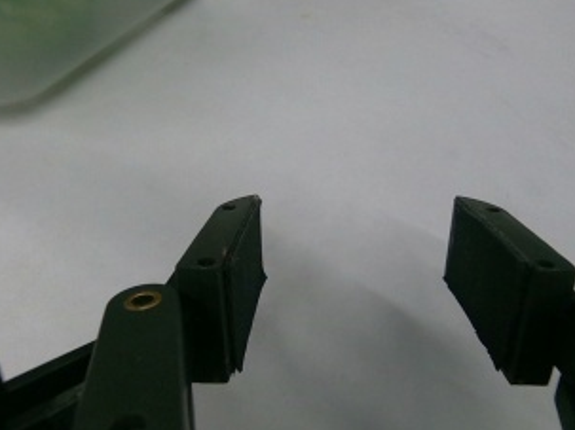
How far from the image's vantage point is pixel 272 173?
144 millimetres

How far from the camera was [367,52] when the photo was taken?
19.1 cm

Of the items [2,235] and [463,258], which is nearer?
[463,258]

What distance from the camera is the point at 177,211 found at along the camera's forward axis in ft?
0.433

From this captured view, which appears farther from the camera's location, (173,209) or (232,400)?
(173,209)

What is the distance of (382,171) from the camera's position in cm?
14.8

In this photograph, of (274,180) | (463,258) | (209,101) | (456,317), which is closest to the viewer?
(463,258)

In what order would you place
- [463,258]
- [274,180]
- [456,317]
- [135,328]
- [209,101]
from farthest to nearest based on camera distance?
[209,101] → [274,180] → [456,317] → [463,258] → [135,328]

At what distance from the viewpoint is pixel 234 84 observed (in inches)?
6.70

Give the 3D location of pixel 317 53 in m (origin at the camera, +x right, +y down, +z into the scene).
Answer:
(0.014, -0.074, 0.187)

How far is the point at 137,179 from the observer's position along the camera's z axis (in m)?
0.139

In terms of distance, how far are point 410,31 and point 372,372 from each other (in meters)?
0.172

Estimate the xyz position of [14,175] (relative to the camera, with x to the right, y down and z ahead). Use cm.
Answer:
(-8.6, -1.3, 13.7)

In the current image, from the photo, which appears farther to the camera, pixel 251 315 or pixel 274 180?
pixel 274 180

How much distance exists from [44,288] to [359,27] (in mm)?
176

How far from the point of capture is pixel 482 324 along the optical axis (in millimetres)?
81

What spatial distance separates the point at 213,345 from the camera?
0.073m

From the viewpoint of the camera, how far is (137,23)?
18.2 cm

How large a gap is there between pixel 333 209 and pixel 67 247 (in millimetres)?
80

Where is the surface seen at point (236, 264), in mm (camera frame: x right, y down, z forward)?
(-9, 9, 75)

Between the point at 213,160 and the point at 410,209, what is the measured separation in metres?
0.070

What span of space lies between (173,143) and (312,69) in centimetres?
7.1

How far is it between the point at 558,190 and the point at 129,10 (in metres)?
0.185
